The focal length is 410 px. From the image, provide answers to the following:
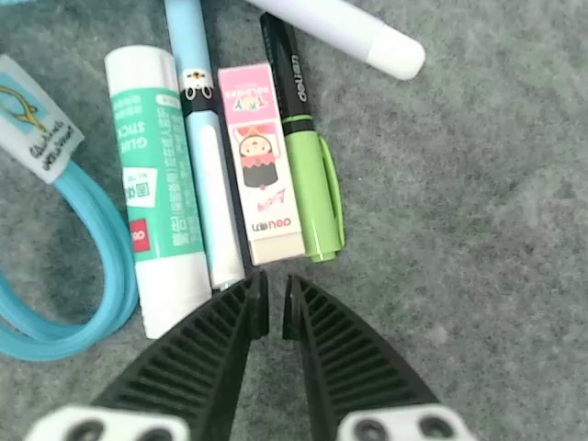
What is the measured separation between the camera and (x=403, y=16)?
147 mm

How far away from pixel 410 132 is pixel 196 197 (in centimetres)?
7.6

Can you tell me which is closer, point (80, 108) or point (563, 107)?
point (80, 108)

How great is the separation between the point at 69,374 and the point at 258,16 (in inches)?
5.07

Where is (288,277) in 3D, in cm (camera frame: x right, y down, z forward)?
(-0.5, 1.9, 13.4)

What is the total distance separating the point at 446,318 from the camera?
14.1 centimetres

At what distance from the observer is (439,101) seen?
5.76 inches

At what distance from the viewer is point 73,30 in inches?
5.18

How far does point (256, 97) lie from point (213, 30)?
35mm

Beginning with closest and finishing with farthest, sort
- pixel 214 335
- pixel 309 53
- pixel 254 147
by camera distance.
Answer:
1. pixel 214 335
2. pixel 254 147
3. pixel 309 53

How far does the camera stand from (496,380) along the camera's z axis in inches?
5.56

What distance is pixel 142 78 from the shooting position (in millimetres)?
116

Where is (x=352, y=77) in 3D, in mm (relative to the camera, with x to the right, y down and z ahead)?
(17, -49, 143)

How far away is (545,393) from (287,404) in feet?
0.293

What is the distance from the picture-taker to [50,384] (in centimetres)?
12.4

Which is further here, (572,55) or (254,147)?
(572,55)

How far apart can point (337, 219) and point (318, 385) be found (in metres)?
0.059

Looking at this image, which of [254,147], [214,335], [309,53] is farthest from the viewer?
[309,53]

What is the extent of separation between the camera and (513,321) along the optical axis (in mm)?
144

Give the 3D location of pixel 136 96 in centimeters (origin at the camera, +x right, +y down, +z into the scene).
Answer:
(-4.6, -3.4, 11.5)

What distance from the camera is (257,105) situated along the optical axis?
12.1 centimetres

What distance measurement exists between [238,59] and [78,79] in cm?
5.1

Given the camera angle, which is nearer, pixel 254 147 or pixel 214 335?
pixel 214 335
